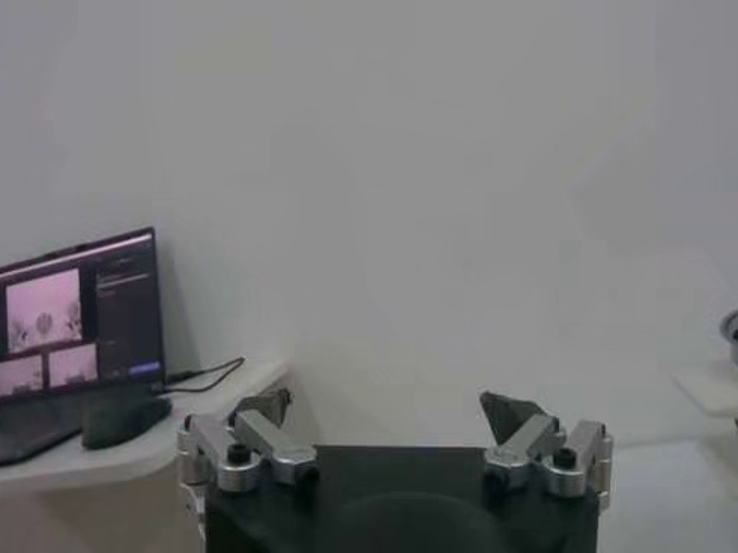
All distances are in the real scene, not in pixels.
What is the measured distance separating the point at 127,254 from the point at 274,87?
369 millimetres

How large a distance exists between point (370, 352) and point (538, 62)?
484mm

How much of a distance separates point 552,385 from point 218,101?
2.229 feet

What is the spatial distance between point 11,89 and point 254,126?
1.628 ft

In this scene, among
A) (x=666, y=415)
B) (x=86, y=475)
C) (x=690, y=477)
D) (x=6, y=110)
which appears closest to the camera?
(x=86, y=475)

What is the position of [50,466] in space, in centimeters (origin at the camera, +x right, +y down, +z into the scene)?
(-31.8, 18.9, 48.7)

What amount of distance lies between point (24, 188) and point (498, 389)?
0.909 m

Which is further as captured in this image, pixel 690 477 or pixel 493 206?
pixel 493 206

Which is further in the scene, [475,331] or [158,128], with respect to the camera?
[158,128]

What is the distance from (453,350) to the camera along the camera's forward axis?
736mm

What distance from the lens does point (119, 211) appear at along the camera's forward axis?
0.863m

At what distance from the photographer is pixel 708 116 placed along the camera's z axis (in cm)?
64.1

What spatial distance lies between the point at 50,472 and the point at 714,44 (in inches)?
36.02

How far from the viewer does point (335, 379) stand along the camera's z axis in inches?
30.82

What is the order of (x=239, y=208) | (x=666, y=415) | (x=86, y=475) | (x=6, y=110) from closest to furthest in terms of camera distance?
(x=86, y=475) → (x=666, y=415) → (x=239, y=208) → (x=6, y=110)

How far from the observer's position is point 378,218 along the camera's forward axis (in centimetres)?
75.4

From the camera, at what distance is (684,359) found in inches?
26.01

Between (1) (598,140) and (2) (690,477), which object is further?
(1) (598,140)

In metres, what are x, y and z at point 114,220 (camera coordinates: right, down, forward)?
(-0.447, -0.099, 0.866)

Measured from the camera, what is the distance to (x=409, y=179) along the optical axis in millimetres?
740

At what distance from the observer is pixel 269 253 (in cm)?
80.0

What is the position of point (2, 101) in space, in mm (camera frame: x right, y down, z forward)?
(-678, -323, 907)

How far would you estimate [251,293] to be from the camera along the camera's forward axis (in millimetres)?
811
